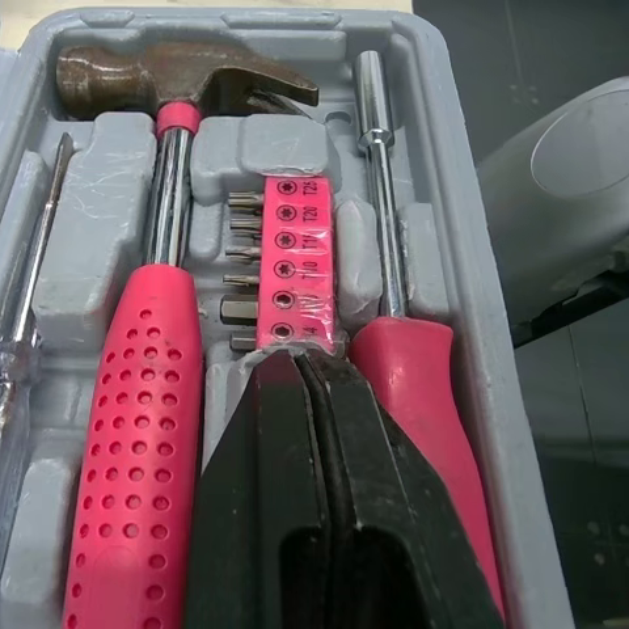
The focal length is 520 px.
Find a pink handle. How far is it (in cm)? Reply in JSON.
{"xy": [127, 564], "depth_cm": 8.1}
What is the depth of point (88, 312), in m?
0.104
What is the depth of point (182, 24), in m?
0.144
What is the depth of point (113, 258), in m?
0.109
